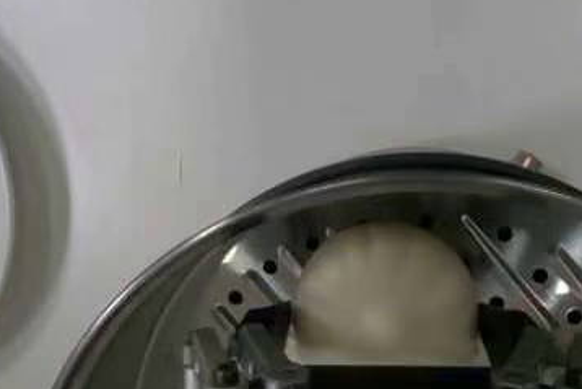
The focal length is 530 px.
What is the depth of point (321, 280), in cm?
23.3
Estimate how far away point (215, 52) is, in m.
0.38
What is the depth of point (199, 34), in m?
0.38
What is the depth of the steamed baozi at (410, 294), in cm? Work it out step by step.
Actual size ≈ 8.1 cm
Endpoints: (295, 294), (477, 294)
Apparent size = 477 - 295 = 182 px
Distance from the camera = focal length × actual size / apparent size = 530 × 8.1 / 182 = 23.6 cm
